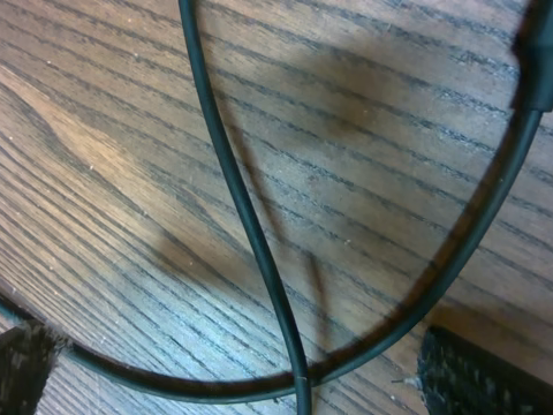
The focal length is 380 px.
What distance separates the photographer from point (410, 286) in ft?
0.334

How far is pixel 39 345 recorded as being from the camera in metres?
0.084

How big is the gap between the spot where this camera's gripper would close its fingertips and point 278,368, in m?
0.026

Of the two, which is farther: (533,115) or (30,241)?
(30,241)

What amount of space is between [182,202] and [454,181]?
0.074 meters

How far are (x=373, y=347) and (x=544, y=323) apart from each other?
1.60 inches

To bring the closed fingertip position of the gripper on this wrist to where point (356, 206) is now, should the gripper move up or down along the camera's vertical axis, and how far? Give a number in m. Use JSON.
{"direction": "up", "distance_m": 0.034}

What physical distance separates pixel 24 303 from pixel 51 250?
27mm

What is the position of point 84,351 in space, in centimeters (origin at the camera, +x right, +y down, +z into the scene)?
(-7.0, 5.2, 13.0)

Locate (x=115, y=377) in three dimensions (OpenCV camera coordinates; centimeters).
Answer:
(-5.7, 6.1, 12.8)

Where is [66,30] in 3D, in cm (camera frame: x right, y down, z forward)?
(-6.6, -5.6, 11.1)

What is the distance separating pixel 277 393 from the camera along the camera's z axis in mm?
114

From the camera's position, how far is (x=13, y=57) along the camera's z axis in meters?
0.116

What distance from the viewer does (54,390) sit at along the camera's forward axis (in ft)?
0.447

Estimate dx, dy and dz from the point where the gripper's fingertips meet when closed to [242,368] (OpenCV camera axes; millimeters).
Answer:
(-1, 16, 22)

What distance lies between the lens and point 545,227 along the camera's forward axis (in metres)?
0.093

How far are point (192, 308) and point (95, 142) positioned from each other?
0.062 meters

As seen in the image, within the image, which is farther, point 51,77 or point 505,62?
point 51,77

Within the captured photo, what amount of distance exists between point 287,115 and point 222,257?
4.5cm

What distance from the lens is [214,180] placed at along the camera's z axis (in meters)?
0.109

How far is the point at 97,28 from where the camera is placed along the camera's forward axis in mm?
108

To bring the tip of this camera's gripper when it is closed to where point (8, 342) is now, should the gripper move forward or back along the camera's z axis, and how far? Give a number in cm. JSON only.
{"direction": "back", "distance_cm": 2.2}

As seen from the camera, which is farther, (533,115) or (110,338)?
(110,338)

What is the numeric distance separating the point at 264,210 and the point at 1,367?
0.232 feet

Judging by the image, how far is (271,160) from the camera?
0.104m
